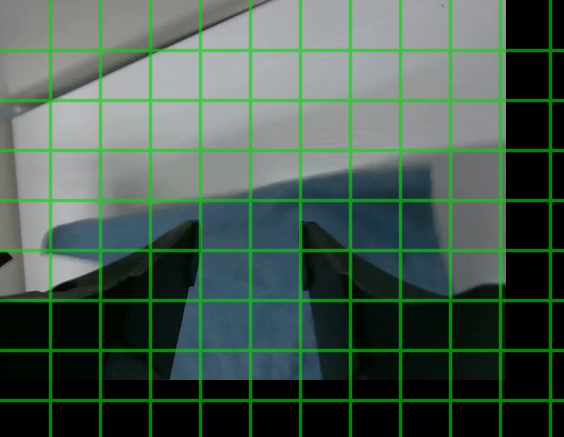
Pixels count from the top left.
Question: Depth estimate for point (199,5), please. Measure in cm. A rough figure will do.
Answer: 34 centimeters.

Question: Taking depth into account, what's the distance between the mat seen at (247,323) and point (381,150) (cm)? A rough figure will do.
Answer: 22 centimeters.

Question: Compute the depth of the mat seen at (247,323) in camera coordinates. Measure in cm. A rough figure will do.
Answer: 35 centimeters.

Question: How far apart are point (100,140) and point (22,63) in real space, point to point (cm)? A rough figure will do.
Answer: 15 centimeters.

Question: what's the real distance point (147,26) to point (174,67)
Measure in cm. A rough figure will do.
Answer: 6 centimeters.

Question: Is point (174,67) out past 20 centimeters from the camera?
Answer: Yes.

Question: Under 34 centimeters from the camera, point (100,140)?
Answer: No.

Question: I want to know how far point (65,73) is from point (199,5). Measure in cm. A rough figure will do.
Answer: 30 centimeters.

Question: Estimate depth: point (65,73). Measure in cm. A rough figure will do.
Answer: 52 centimeters.

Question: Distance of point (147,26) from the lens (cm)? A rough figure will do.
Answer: 38 centimeters.

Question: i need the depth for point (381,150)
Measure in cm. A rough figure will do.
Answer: 27 centimeters.

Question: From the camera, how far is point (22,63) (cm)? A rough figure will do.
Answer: 48 centimeters.

